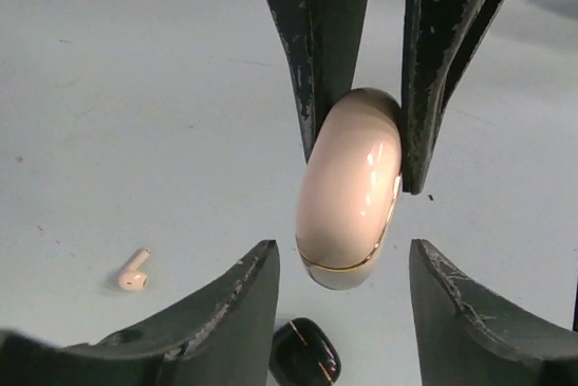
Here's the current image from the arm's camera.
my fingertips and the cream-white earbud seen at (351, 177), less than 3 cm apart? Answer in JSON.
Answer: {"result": false}
